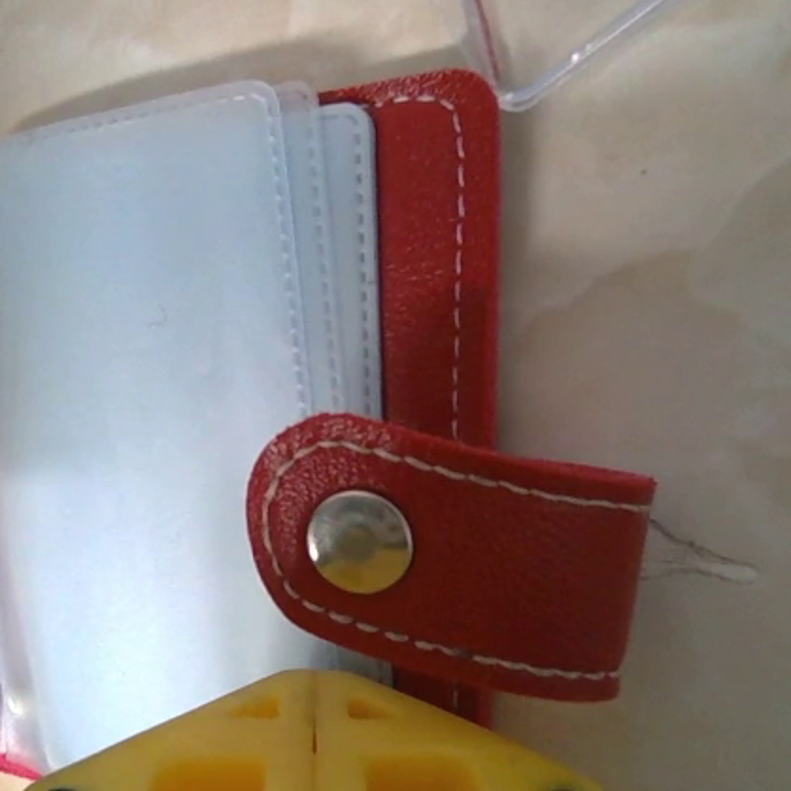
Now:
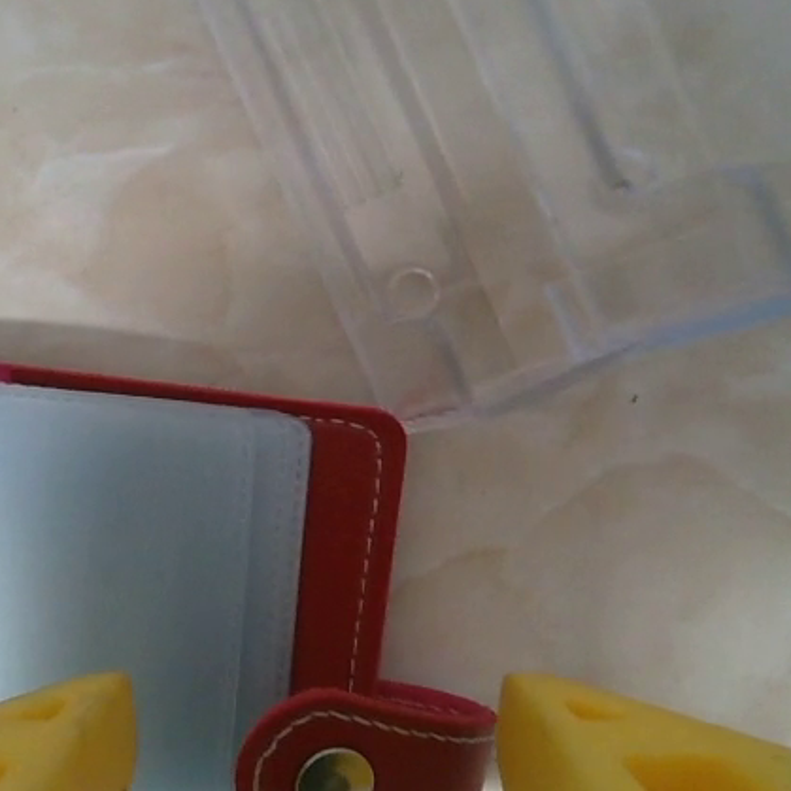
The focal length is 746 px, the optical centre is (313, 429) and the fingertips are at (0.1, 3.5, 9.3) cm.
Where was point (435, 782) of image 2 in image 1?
[517, 553]
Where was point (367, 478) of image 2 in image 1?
[447, 169]
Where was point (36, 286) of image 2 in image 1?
[113, 53]
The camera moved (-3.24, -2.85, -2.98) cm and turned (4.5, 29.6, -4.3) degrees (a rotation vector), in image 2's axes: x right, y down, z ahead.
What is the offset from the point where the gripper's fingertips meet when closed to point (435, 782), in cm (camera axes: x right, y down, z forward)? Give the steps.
In image 1: (517, 553)
Lens distortion: small
Without the rotation = (517, 553) rotated by (-4.5, -29.6, 4.3) degrees = (110, 616)
Parallax in x = 110 - 435 = -325 px
Pixels from centre = 110 - 313 = -203 px
Depth = (focal length · move right - pixels from centre · move ahead) / parallax = (746 · (-3.24) - (-203) · (-2.98)) / (-325) = (-2417.04 - 604.94) / (-325) = -3021.98 / (-325) = 9.3 cm
Right of the camera = (x - centre x) · depth / focal length = (435 - 313) · 9.3 / 746 = 1.5 cm
Down from the camera = (y - centre y) · depth / focal length = (782 - 429) · 9.3 / 746 = 4.4 cm
Offset = (right, down, depth) - fingertips = (1.5, 4.4, 9.3) - (0.1, 3.5, 9.3) = (1.4, 0.9, 0.0) cm
Would the fingertips close on that exact spot? yes
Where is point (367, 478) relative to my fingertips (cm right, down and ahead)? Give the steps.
In image 1: (447, 169)
Lens distortion: small
Without the rotation = (447, 169) rotated by (-4.5, -29.6, 4.3) degrees = (70, 222)
Parallax in x = 70 - 367 = -297 px
Pixels from centre = 70 - 313 = -243 px
Depth = (focal length · move right - pixels from centre · move ahead) / parallax = (746 · (-3.24) - (-243) · (-2.98)) / (-297) = (-2417.04 - 724.14) / (-297) = -3141.18 / (-297) = 10.6 cm
Right of the camera = (x - centre x) · depth / focal length = (367 - 313) · 10.6 / 746 = 0.8 cm
Down from the camera = (y - centre y) · depth / focal length = (478 - 429) · 10.6 / 746 = 0.7 cm
Offset = (right, down, depth) - fingertips = (0.8, 0.7, 10.6) - (0.1, 3.5, 9.3) = (0.7, -2.8, 1.3) cm
Would the fingertips close on that exact spot? no
